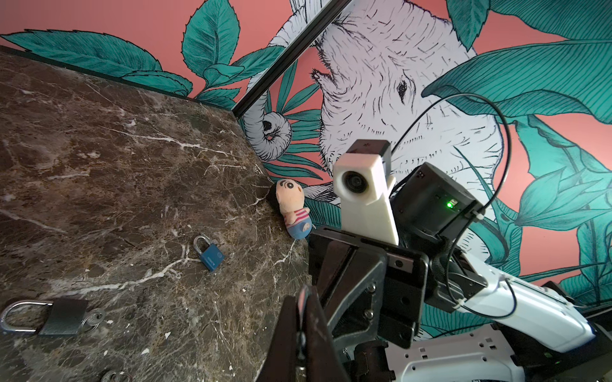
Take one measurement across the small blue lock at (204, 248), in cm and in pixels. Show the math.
Real size ≈ 6.5 cm
Endpoints: (195, 237), (218, 264)
Apparent size = √((218 - 195)² + (264 - 237)²) = 35 px
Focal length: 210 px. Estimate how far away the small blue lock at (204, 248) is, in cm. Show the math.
Distance from the camera = focal length × real size / apparent size = 210 × 6.5 / 35 = 39.0 cm
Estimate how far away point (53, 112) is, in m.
0.322
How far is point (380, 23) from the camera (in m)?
0.625
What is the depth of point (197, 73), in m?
0.597
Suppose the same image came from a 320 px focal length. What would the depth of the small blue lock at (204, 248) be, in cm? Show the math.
Distance from the camera = focal length × real size / apparent size = 320 × 6.5 / 35 = 59.4 cm
